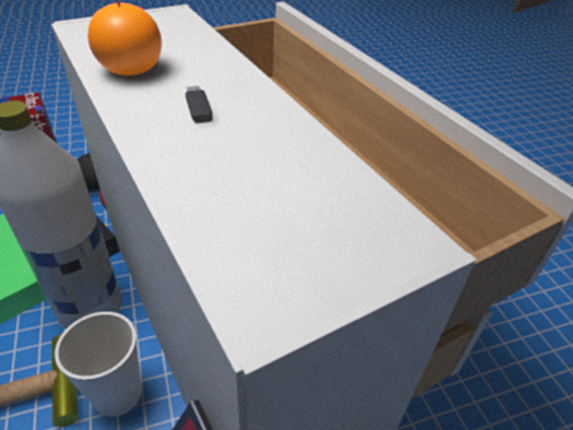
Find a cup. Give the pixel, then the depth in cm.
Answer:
(98, 355), 55.0 cm

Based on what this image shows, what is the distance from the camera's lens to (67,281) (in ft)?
1.828

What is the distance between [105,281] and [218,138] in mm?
331

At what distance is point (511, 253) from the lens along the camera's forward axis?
1.115ft

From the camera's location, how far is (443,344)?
0.397 m

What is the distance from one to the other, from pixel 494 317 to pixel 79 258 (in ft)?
1.864

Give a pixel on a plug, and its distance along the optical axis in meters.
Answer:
(199, 105), 0.383 meters

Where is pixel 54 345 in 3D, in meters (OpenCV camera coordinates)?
(-0.290, 0.163, 0.584)

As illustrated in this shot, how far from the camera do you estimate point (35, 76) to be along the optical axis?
3.767 feet

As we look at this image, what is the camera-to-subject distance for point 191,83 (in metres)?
0.430

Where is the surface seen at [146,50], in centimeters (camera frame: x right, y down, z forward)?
(-12.2, -14.4, 40.9)

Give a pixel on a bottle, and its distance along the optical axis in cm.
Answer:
(51, 217), 49.4 cm

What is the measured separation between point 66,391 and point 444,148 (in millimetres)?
493

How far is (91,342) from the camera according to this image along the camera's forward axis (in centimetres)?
53.3

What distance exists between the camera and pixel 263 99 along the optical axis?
0.413 meters

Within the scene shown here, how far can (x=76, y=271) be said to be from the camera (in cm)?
55.4
